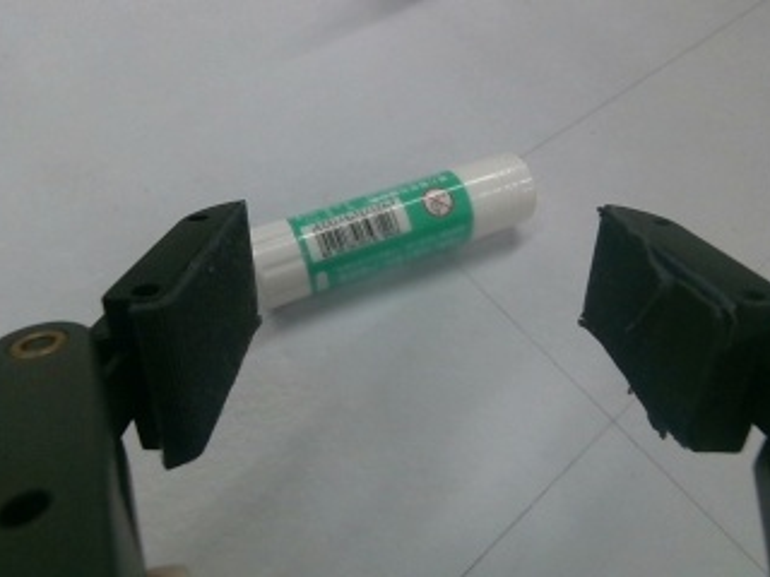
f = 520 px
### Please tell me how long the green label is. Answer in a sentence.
It comes to about 2.2 inches.

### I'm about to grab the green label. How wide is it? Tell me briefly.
Around 0.9 inches across.

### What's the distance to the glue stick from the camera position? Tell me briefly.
Close to 6.1 inches.

